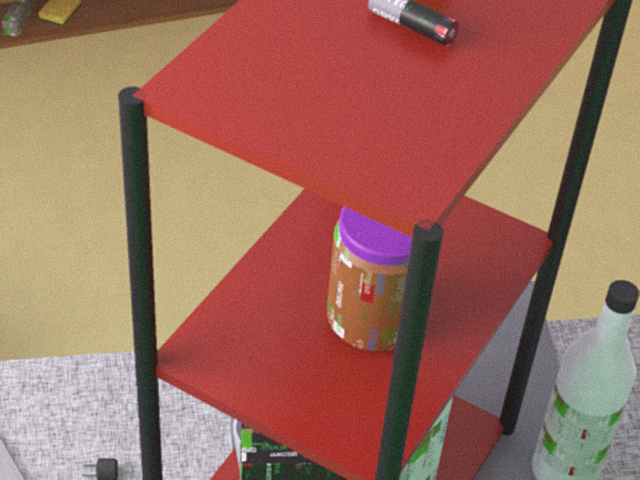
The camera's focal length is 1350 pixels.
### the bottle at (x=589, y=394) vs the battery at (x=417, y=19), which is further away
The bottle.

### From this vantage point, how far off is the charger at (x=103, y=469), in m?
Around 1.47 m.

### Is it the spot at pixel (x=252, y=39) or the spot at pixel (x=187, y=195) that's closer to the camera?
That's the spot at pixel (x=252, y=39).

### Can you measure the battery at (x=417, y=19) to the spot at pixel (x=252, y=39), in m?
The distance is about 0.13 m.

### Give the depth of the spot at pixel (x=502, y=425) relative to the camera. In m, please.
Approximately 1.55 m.

### Need depth of the spot at pixel (x=191, y=155) from the camera. In m, please.
That's 3.16 m.

### What's the camera's distance to the spot at pixel (x=243, y=348), in m?
I'd estimate 1.21 m.

